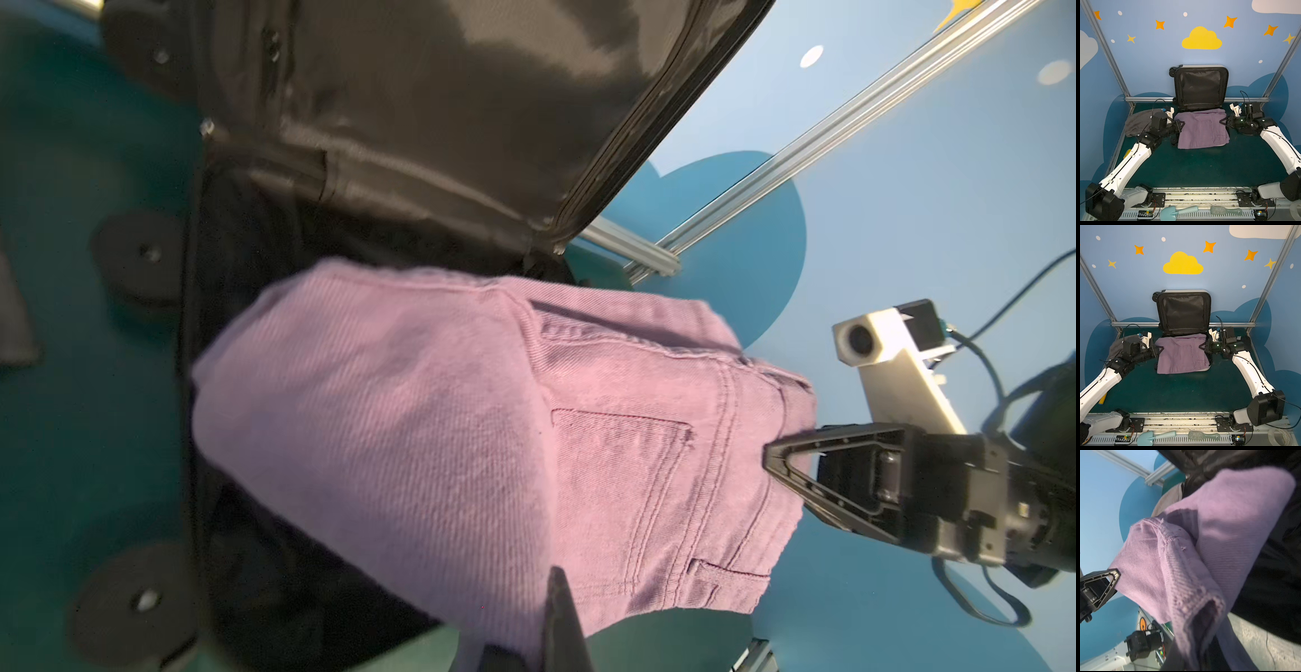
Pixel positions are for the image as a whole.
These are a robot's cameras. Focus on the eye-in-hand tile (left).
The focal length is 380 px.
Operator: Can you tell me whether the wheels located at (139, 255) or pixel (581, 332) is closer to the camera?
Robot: pixel (581, 332)
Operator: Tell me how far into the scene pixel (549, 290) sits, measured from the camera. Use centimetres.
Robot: about 20.4 centimetres
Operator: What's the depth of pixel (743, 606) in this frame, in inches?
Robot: about 10.2 inches
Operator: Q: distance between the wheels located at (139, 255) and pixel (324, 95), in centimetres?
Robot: about 16.0 centimetres
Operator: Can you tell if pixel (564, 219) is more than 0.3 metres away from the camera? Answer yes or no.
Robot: yes
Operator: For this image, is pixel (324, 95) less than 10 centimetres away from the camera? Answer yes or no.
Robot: no
